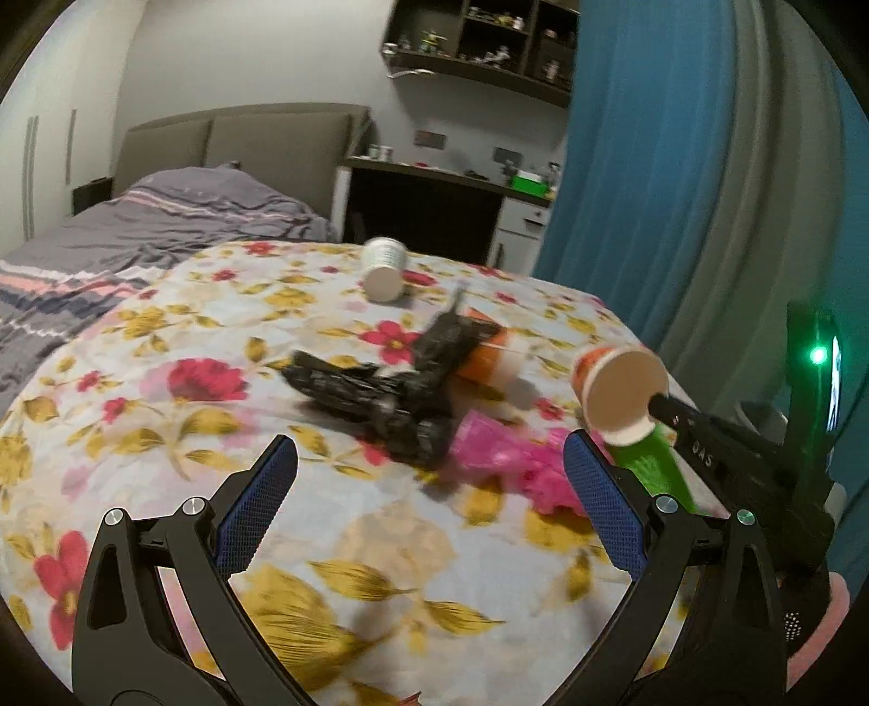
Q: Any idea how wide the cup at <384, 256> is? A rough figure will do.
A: I'd say 5 cm.
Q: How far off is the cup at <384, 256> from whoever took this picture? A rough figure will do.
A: Around 41 cm.
